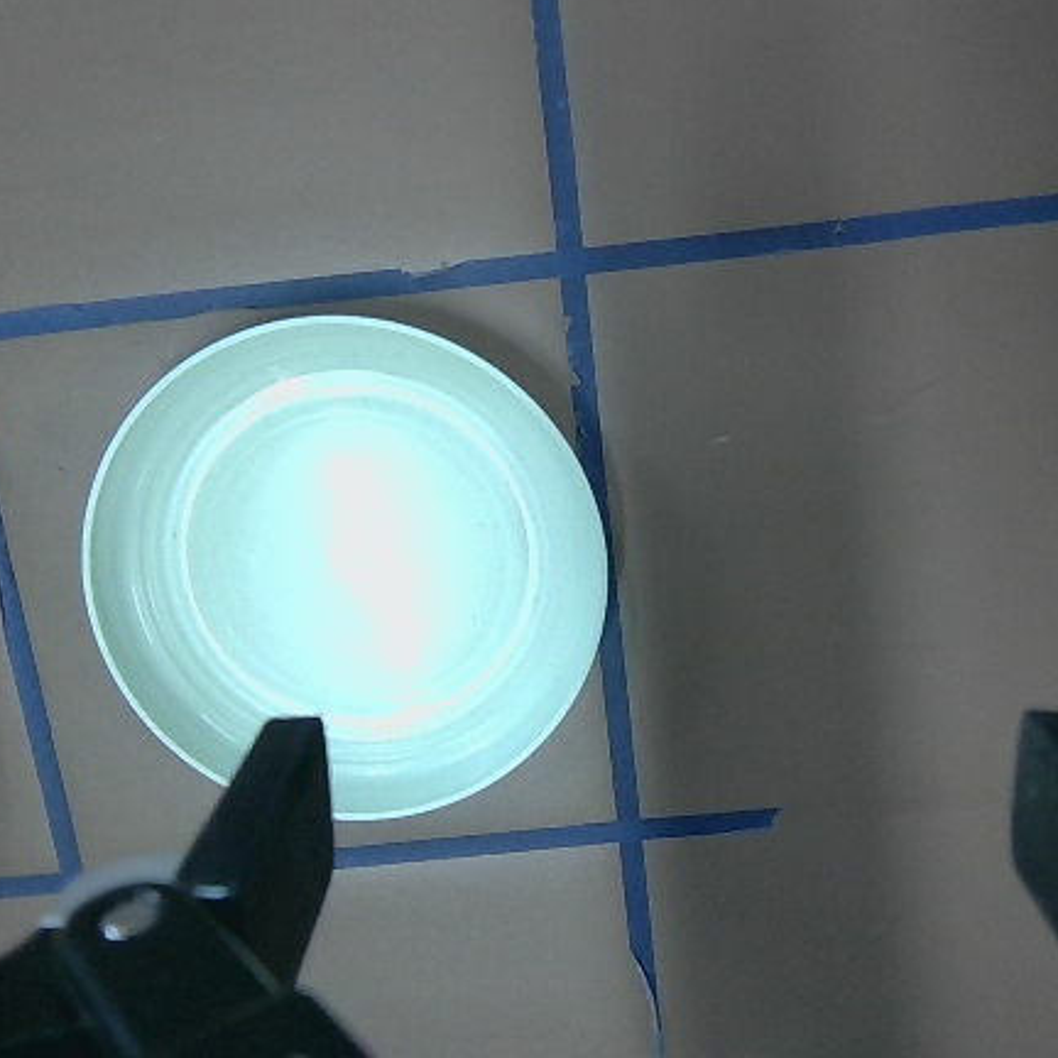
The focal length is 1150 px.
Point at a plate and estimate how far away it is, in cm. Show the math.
Position in the image: (341, 525)
Edges: (94, 487), (596, 639)
Span in the image = sqrt((596 - 94)**2 + (639 - 487)**2) = 525 px
Actual span ~ 19.6 cm
Depth = focal length * actual span / span in the image = 1150 * 19.6 / 525 = 42.9 cm
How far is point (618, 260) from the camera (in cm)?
42.8
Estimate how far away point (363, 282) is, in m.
0.43
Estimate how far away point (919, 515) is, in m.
0.45
